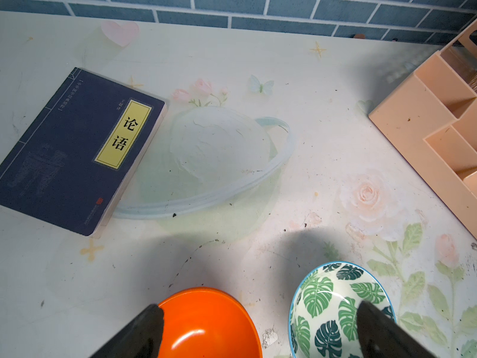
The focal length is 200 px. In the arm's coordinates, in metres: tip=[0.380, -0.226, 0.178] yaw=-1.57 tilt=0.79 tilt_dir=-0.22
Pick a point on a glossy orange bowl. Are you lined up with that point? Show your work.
Glossy orange bowl: at (208, 323)
Spot straight below the gripper: (231, 273)
Error right in the picture ≈ -0.024 m
Error up in the picture ≈ -0.044 m
Picture right, in the arm's axes = (cos(yaw), sin(yaw)) = (cos(-1.57), sin(-1.57)) = (0.001, -1.000)
Picture up, in the arm's axes = (-sin(yaw), cos(yaw)) = (1.000, 0.001)
Move = error right × picture right + error up × picture up = -0.024 × (0.001, -1.000) + (-0.044) × (1.000, 0.001) = (-0.044, 0.024) m
Target = tip + move = (0.380, -0.226) + (-0.044, 0.024) = (0.336, -0.202) m
Length of the move = √((-0.044)² + 0.024²) = 0.050 m
Lined up (within 0.02 m)? 0.050 ≥ 0.02, so no
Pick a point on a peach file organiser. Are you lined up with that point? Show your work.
Peach file organiser: at (456, 117)
Spot straight below the gripper: (231, 273)
Error right in the picture ≈ 0.286 m
Error up in the picture ≈ 0.186 m
Picture right, in the arm's axes = (cos(yaw), sin(yaw)) = (cos(-1.57), sin(-1.57)) = (0.001, -1.000)
Picture up, in the arm's axes = (-sin(yaw), cos(yaw)) = (1.000, 0.001)
Move = error right × picture right + error up × picture up = 0.286 × (0.001, -1.000) + 0.186 × (1.000, 0.001) = (0.186, -0.286) m
Target = tip + move = (0.380, -0.226) + (0.186, -0.286) = (0.566, -0.512) m
Length of the move = √(0.186² + (-0.286)²) = 0.341 m
Lined up (within 0.02 m)? 0.341 ≥ 0.02, so no
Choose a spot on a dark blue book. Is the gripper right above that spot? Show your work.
Dark blue book: at (61, 178)
Spot straight below the gripper: (231, 273)
Error right in the picture ≈ -0.201 m
Error up in the picture ≈ 0.100 m
Picture right, in the arm's axes = (cos(yaw), sin(yaw)) = (cos(-1.57), sin(-1.57)) = (0.001, -1.000)
Picture up, in the arm's axes = (-sin(yaw), cos(yaw)) = (1.000, 0.001)
Move = error right × picture right + error up × picture up = -0.201 × (0.001, -1.000) + 0.100 × (1.000, 0.001) = (0.100, 0.201) m
Target = tip + move = (0.380, -0.226) + (0.100, 0.201) = (0.480, -0.025) m
Length of the move = √(0.100² + 0.201²) = 0.225 m
Lined up (within 0.02 m)? 0.225 ≥ 0.02, so no
